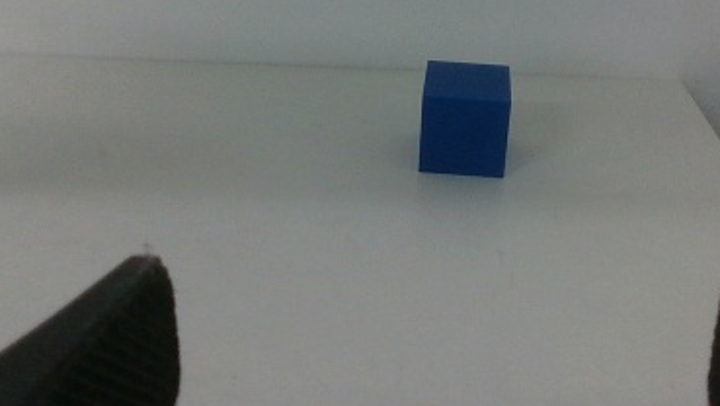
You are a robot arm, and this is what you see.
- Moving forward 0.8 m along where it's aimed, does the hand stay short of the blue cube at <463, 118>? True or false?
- False.
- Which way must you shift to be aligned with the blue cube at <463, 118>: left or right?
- I'd say right.
